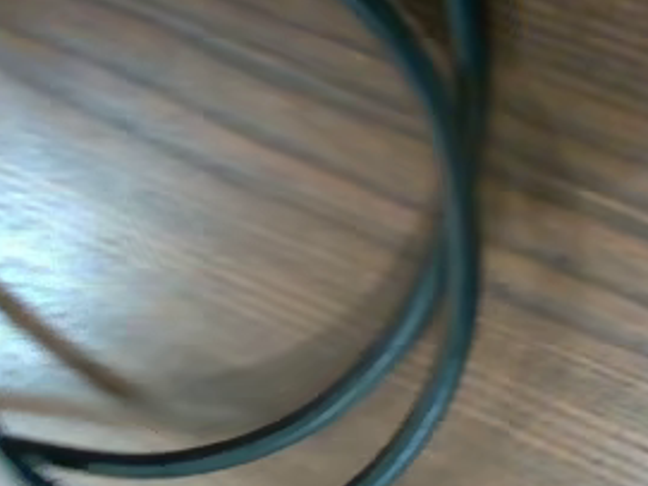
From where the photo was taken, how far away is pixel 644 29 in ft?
0.399

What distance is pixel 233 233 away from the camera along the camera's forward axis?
6.27 inches

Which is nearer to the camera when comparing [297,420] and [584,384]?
[584,384]

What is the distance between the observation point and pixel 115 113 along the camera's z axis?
0.537 ft

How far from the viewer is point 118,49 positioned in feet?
0.524

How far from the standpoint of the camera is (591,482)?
141mm

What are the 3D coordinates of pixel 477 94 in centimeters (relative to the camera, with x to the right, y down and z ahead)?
(2.6, -2.5, 13.2)

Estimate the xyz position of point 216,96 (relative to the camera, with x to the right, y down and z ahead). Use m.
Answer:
(-0.021, -0.028, 0.154)

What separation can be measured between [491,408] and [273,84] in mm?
74

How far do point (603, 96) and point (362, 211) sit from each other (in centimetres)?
4.7

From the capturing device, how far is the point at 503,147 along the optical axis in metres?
0.134

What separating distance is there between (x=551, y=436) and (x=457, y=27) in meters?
0.076

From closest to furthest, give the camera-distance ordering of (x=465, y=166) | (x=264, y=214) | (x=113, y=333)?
(x=465, y=166), (x=264, y=214), (x=113, y=333)

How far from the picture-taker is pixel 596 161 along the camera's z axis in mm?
129

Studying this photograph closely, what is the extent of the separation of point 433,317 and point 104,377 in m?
0.083

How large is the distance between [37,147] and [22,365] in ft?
0.182

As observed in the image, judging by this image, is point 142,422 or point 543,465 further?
point 142,422

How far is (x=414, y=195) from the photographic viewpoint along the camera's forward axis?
0.142 meters

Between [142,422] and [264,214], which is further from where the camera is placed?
[142,422]

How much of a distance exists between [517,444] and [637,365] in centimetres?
2.8

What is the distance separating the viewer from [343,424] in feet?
0.525

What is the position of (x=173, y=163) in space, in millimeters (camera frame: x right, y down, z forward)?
(-30, -16, 161)

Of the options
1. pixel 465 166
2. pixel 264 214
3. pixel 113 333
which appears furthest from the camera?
pixel 113 333
